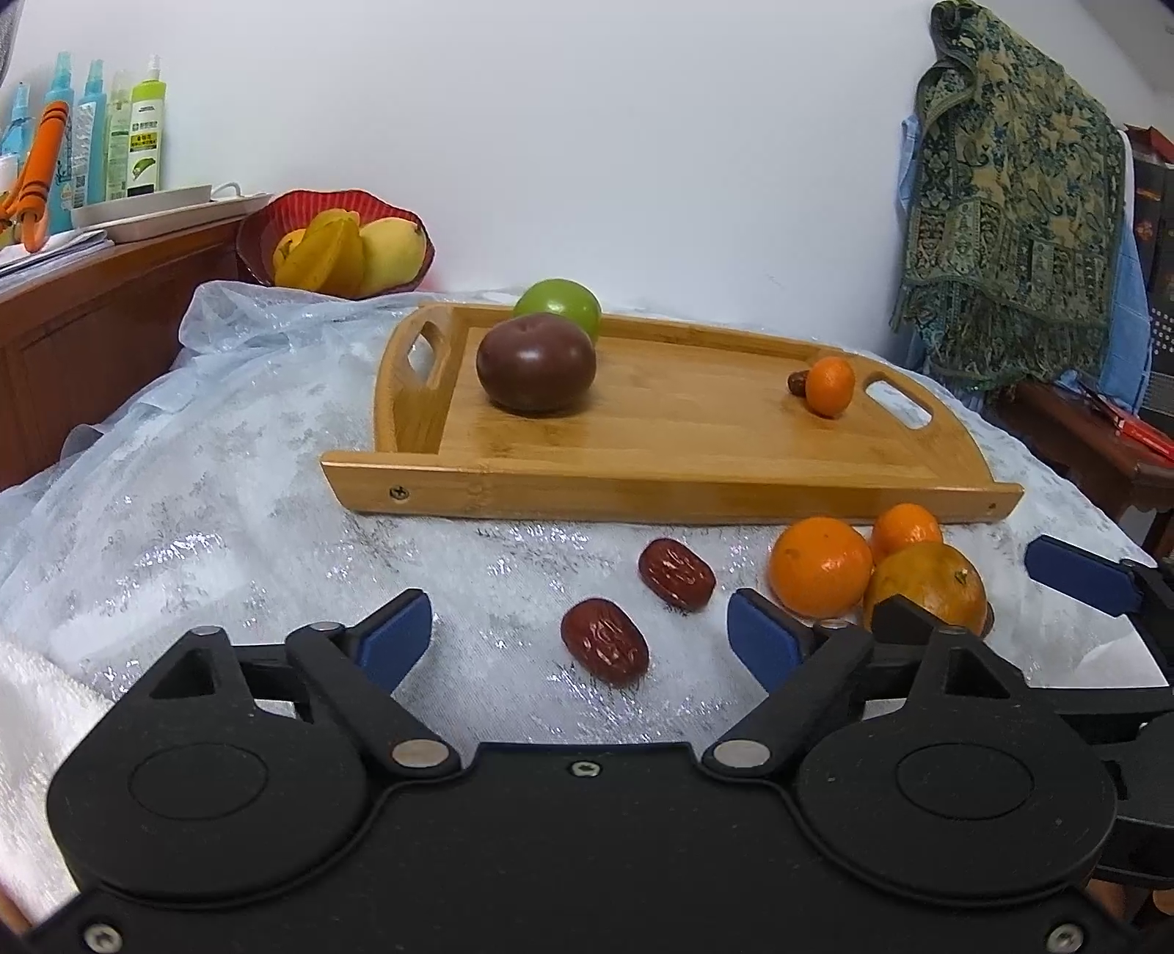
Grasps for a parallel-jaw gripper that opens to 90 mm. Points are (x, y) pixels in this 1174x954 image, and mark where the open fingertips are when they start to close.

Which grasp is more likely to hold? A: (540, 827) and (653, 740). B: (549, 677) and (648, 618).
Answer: B

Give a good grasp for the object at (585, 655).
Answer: [[554, 681], [648, 619]]

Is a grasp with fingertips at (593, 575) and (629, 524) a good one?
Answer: No

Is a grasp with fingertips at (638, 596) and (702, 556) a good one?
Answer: Yes

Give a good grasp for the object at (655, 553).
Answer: [[644, 609], [710, 555]]

